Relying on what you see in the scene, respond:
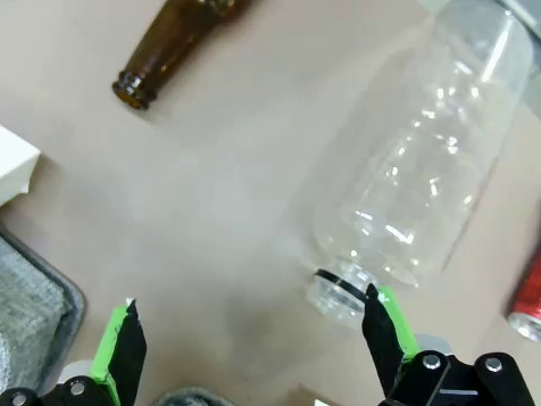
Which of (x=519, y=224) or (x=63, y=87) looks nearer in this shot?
(x=63, y=87)

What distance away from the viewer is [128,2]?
0.26 m

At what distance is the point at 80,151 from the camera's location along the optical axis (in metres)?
0.24

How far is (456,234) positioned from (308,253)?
0.11 metres

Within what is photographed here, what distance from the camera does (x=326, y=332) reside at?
257mm

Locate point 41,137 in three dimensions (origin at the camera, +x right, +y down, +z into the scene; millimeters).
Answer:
(-146, -43, 235)

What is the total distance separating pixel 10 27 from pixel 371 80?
263 mm

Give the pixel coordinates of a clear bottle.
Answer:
(416,155)

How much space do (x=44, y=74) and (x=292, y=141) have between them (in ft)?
0.57

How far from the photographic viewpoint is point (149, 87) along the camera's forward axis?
0.22 m

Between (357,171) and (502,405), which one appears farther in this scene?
(357,171)

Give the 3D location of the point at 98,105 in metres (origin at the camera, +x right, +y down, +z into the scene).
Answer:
(-0.109, -0.063, 0.245)

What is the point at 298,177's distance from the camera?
0.26 metres

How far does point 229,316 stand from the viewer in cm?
24.6

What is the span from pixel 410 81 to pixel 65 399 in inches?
11.35

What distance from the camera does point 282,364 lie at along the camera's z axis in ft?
0.82

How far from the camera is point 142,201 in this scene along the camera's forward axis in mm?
244

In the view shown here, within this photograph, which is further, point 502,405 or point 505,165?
point 505,165
